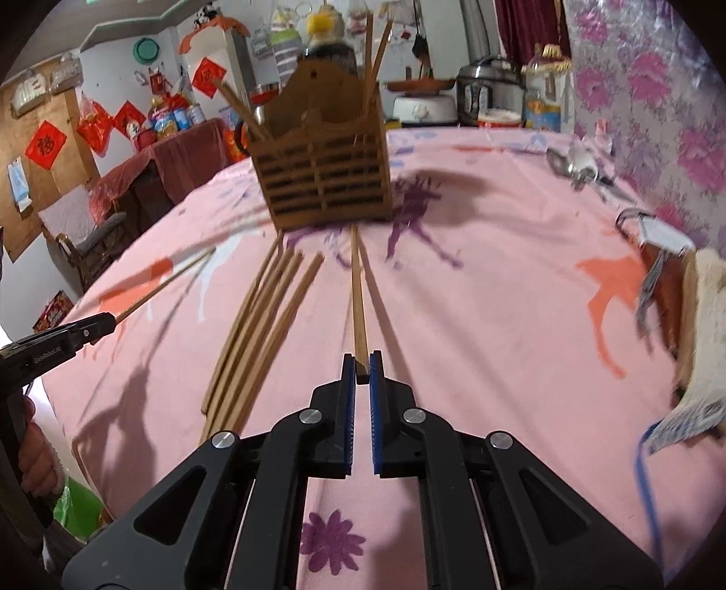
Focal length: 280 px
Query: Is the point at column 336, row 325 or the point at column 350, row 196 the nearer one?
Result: point at column 336, row 325
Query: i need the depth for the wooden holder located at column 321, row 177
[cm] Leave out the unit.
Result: 27.7
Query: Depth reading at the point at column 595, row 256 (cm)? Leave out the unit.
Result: 19.3
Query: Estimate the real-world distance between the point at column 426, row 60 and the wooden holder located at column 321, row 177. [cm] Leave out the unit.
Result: 226.5
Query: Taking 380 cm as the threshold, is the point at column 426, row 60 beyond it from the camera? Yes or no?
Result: no
